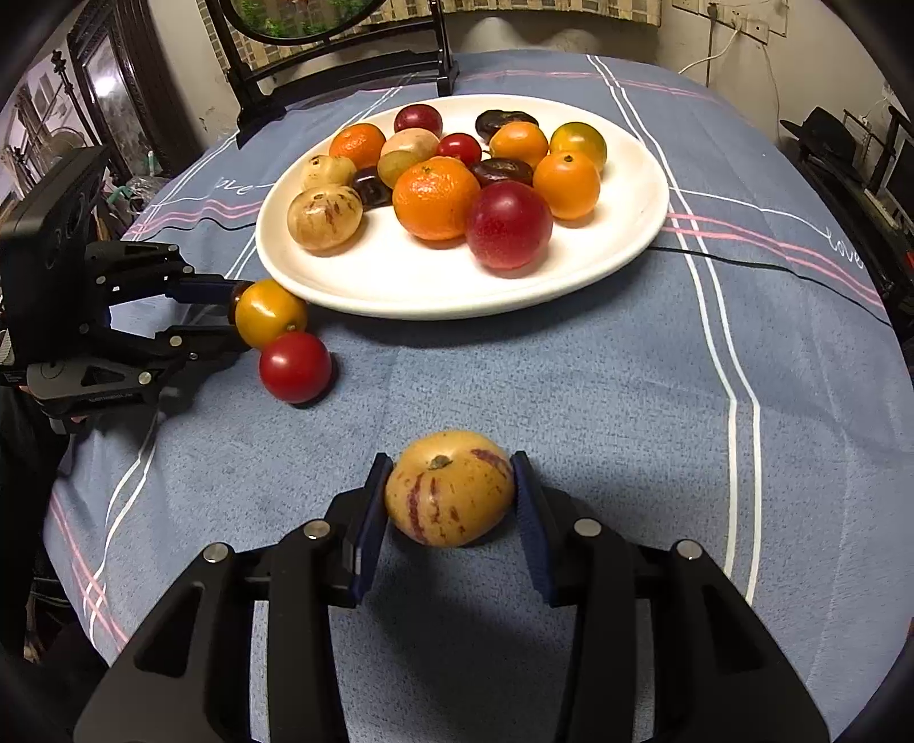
Prompt: Which edge should a side-to-side scan start from, left or right, if the dark maroon plum-like fruit at 509,225 is meant to come after the red tomato at 296,367?
Response: left

Prompt: On a mirror-reversed display of this view, which side of the yellow fruit at 449,488 would the red tomato at 296,367 show up on, right or left?
Response: right

